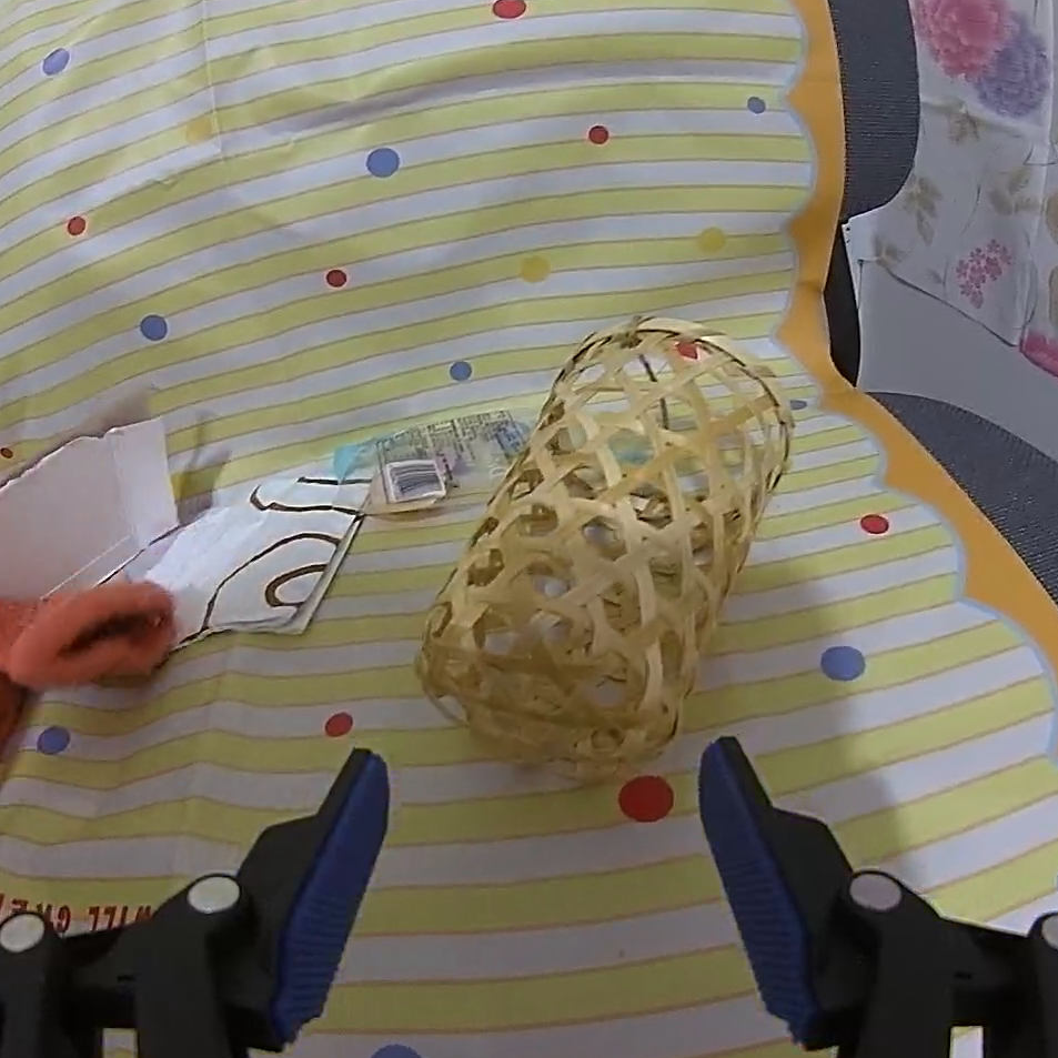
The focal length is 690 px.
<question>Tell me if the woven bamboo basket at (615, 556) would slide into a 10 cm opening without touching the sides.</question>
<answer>yes</answer>
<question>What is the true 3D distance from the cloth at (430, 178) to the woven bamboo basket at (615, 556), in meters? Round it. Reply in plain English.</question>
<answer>Straight-line distance, the cloth at (430, 178) to the woven bamboo basket at (615, 556): 0.23 m.</answer>
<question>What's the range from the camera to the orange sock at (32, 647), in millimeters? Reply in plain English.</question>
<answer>Relative to the camera, the orange sock at (32, 647) sits at a depth of 189 mm.</answer>
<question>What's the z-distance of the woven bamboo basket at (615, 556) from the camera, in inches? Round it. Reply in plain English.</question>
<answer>The depth of the woven bamboo basket at (615, 556) is 6 in.</answer>
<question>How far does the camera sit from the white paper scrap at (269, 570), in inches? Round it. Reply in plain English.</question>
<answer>The distance from the camera to the white paper scrap at (269, 570) is 11 in.</answer>
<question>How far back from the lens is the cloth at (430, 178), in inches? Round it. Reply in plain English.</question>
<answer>The z-distance from the camera to the cloth at (430, 178) is 11 in.</answer>
